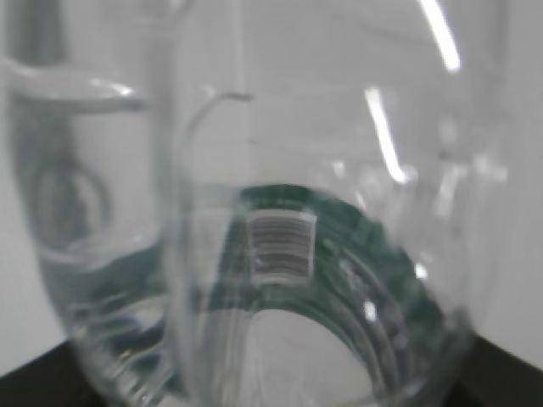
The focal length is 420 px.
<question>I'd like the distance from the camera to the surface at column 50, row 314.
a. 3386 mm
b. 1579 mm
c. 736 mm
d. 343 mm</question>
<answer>d</answer>
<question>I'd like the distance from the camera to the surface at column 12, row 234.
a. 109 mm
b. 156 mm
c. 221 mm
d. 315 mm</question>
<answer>d</answer>
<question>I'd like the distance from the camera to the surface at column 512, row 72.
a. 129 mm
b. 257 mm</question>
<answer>b</answer>
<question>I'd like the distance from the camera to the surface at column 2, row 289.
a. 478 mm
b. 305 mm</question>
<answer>b</answer>
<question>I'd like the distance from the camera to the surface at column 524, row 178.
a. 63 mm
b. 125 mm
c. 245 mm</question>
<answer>c</answer>
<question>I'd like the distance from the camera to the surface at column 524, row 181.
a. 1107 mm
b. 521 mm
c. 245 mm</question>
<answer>c</answer>
